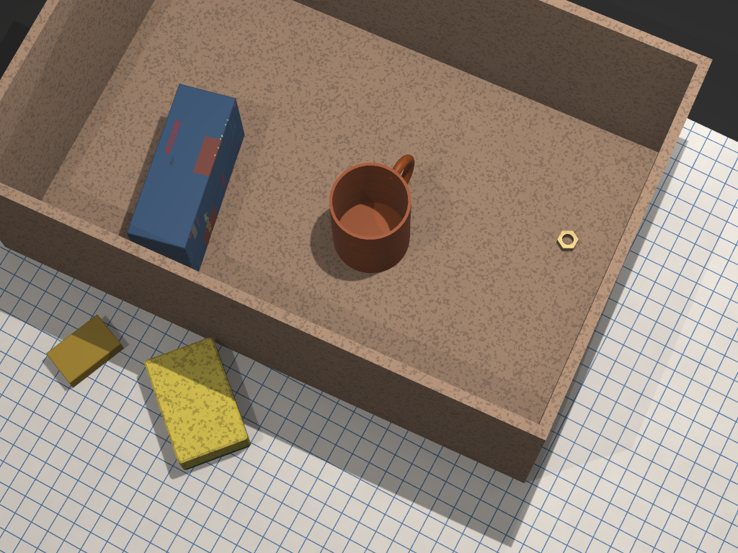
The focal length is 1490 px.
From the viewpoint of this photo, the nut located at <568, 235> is 1.57 meters away.
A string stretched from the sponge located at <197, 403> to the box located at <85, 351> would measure 0.13 meters.
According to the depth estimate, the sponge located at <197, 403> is 1.49 meters from the camera.
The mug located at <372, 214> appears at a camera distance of 1.59 meters.
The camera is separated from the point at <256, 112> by 1.63 meters.
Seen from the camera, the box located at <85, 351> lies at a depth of 1.53 meters.
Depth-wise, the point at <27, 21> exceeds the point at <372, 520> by 0.90 meters.
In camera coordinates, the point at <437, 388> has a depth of 1.31 meters.
